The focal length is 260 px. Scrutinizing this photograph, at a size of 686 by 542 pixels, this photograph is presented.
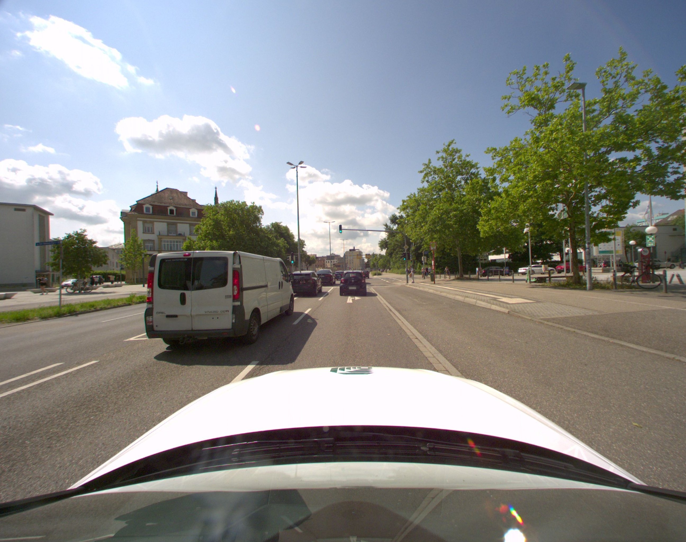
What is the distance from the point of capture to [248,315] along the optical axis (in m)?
5.27

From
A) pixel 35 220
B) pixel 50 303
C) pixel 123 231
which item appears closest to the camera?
pixel 50 303

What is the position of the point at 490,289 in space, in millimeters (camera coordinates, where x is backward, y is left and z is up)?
(-12504, -6973, -967)

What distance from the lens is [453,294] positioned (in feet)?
39.4

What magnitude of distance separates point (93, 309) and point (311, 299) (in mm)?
10834

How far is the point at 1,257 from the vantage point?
3804cm

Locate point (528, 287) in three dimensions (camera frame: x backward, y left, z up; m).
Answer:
(-12.48, -8.80, -0.85)

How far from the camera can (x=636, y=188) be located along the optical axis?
11299mm

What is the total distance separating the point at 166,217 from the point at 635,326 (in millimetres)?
72477

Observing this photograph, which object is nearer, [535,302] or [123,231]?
[535,302]

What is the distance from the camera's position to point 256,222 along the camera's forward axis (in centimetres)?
5200

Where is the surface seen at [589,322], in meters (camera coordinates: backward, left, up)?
(-5.75, -5.40, -1.18)

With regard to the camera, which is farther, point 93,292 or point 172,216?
point 172,216

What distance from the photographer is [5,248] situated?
3832cm

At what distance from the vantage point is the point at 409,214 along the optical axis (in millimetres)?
28648

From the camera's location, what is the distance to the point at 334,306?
10.7 metres

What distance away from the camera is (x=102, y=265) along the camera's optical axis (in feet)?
84.4

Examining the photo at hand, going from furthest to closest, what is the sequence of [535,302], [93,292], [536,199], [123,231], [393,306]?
1. [123,231]
2. [93,292]
3. [536,199]
4. [393,306]
5. [535,302]

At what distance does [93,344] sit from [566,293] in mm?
14399

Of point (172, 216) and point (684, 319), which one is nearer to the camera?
point (684, 319)

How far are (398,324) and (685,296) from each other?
890 centimetres

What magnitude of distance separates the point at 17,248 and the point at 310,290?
176ft

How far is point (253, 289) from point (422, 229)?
19857 mm
